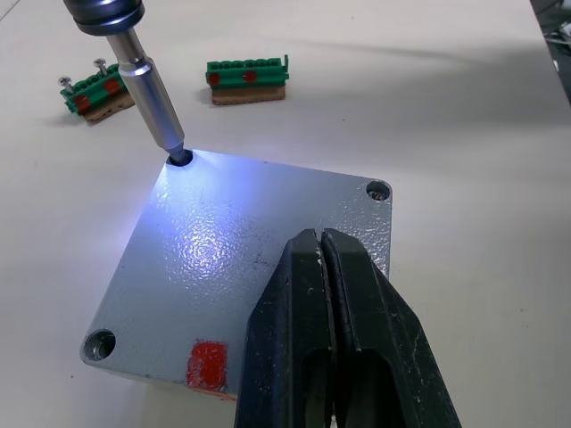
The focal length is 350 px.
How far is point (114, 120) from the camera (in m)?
0.201
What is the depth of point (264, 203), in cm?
11.3
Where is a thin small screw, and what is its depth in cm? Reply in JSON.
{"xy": [100, 62], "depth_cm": 20.4}
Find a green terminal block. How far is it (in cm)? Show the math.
Pixel: (251, 80)
Edges: (208, 83), (289, 77)
Size in the image = √((289 - 208)² + (83 - 77)²) = 81 px
Physical size ≈ 4.6 cm
Distance = focal length · physical size / size in the image = 350 · 4.6 / 81 = 19.9 cm
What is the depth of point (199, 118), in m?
0.203
